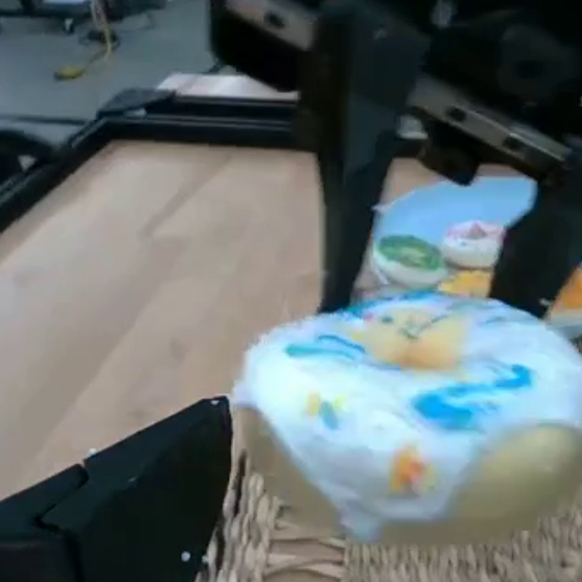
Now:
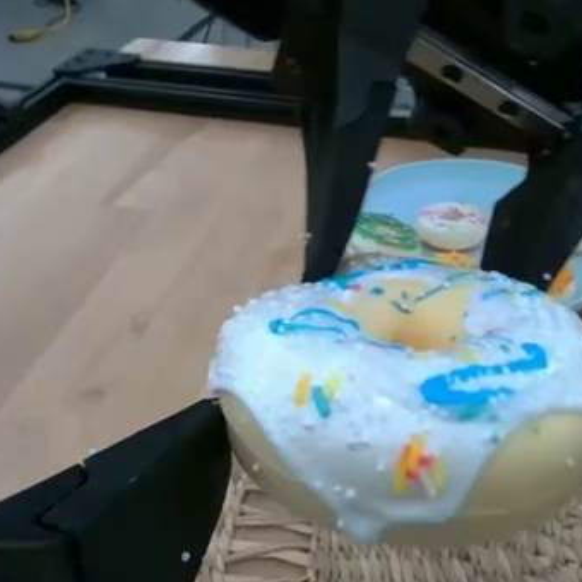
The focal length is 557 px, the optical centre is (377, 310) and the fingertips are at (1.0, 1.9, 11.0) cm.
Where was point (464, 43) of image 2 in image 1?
[466, 85]
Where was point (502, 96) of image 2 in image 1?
[504, 134]
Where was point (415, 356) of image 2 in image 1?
[414, 377]
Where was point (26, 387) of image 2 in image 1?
[78, 409]
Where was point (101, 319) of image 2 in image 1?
[144, 344]
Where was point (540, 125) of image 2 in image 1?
[541, 158]
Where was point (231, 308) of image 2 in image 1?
[257, 335]
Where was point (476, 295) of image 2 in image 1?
[474, 323]
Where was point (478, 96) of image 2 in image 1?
[481, 134]
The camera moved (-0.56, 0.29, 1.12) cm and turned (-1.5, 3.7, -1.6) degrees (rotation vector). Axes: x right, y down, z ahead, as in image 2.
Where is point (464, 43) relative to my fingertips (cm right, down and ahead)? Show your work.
Same point in image 1: (466, 85)
Lens distortion: small
With the camera's turn undone = (466, 85) rotated by (1.5, -3.7, 1.6) degrees = (437, 72)
Shift in y = 72 - 43 = 29 px
Pixels from centre = 72 - 310 = -238 px
Depth = (focal length × move down - pixels from centre × move ahead) / shift = (557 × 0.29 - (-238) × 1.12) / 29 = (161.53 - (-266.56)) / 29 = 428.09 / 29 = 14.8 cm
Right of the camera = (x - centre x) × depth / focal length = (464 - 377) × 14.8 / 557 = 2.3 cm
Down from the camera = (y - centre y) × depth / focal length = (43 - 310) × 14.8 / 557 = -7.1 cm
Offset = (right, down, depth) - fingertips = (2.3, -7.1, 14.8) - (1.0, 1.9, 11.0) = (1.3, -9.0, 3.8) cm
Between the fingers? no
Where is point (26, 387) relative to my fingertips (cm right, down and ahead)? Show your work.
Same point in image 1: (78, 409)
Lens distortion: small
With the camera's turn undone = (78, 409) rotated by (1.5, -3.7, 1.6) degrees = (29, 388)
Shift in x = 29 - 26 = 3 px, too small to triangulate
Depth ≈ 28.0 cm
Right of the camera ≈ -17.9 cm
Down from the camera ≈ 3.9 cm
Offset = (right, down, depth) - fingertips = (-17.9, 3.9, 28.0) - (1.0, 1.9, 11.0) = (-18.9, 2.0, 17.0) cm
Between the fingers? no
